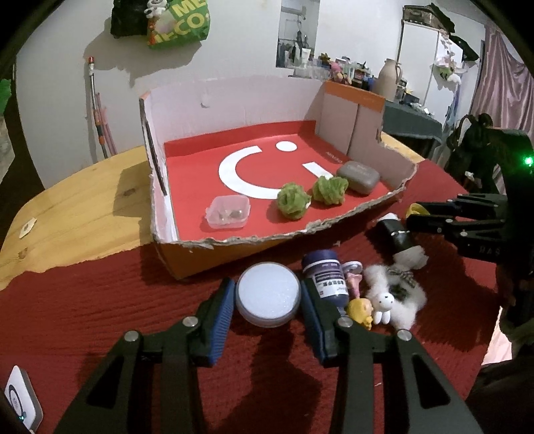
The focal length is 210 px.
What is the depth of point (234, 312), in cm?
13.4
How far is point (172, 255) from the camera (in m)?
0.118
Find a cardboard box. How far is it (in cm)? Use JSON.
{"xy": [186, 260], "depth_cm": 12.6}
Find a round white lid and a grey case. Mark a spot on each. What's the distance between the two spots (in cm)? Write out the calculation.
Round white lid: at (267, 299), depth ~ 11.5 cm
Grey case: at (358, 177), depth ~ 21.4 cm
Difference across the image ~ 14.7 cm
Depth difference = 21.4 - 11.5 = 9.9 cm
Straight-line distance = sqrt(difference across the image**2 + depth difference**2) = sqrt(14.7**2 + 9.9**2) = 17.7 cm
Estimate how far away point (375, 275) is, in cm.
14.1
